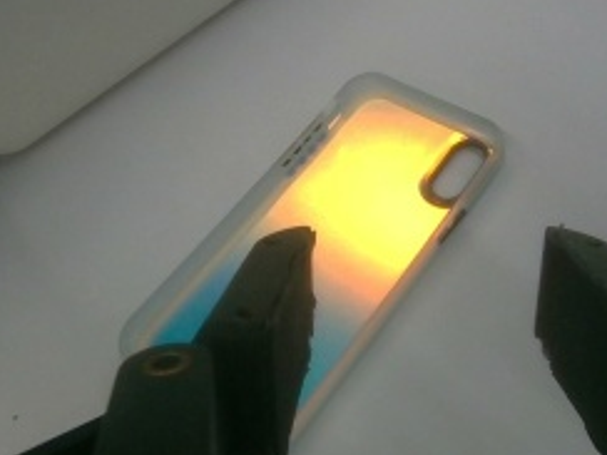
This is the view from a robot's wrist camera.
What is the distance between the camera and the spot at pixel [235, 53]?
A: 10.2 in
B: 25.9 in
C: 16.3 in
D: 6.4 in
A
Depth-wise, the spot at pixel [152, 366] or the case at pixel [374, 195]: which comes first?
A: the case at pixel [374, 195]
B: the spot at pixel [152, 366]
B
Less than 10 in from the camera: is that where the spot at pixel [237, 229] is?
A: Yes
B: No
A
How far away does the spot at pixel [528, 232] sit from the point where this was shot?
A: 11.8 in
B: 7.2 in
B
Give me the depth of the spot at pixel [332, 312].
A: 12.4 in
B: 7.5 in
B
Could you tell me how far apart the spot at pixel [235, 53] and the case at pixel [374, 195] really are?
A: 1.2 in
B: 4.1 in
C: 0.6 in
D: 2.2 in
B
